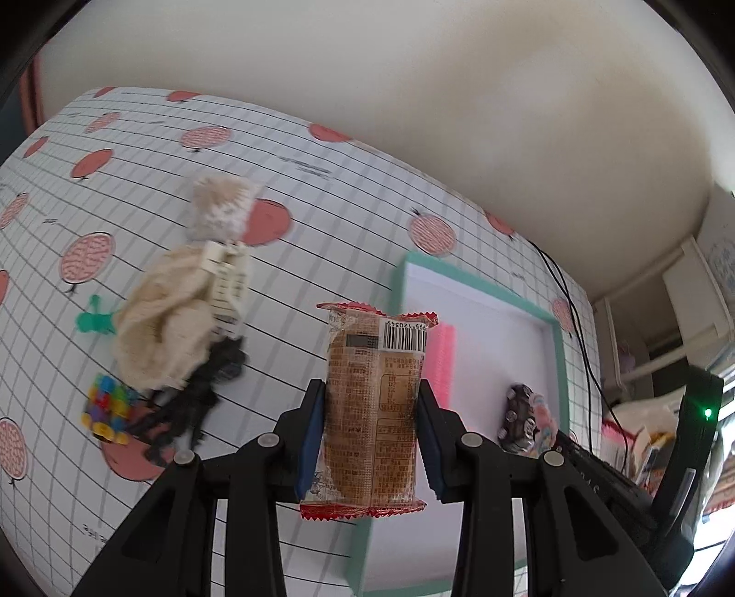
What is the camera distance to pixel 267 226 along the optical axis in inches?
9.78

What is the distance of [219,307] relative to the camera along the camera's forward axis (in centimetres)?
18.6

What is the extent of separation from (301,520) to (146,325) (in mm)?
170

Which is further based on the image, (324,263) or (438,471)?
(324,263)

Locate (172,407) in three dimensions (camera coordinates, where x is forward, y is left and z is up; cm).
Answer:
(14.3, 12.4, -5.8)

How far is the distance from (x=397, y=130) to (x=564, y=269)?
0.429m

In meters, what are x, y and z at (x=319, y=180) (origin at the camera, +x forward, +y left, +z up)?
(0.298, 0.054, 0.157)

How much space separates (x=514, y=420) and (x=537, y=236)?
0.383 metres

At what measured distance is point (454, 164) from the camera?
0.403 meters

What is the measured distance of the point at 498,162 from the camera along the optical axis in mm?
374

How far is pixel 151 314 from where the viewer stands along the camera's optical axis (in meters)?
0.141

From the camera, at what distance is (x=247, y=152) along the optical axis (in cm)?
28.2

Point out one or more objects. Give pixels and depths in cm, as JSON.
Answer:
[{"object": "snack", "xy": [375, 404], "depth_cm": 11.0}]

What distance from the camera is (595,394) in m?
0.334

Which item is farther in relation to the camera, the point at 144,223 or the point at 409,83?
the point at 409,83

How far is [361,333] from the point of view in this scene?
11.3cm

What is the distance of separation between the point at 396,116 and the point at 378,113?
0.096 ft

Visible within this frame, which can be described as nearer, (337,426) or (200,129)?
(337,426)
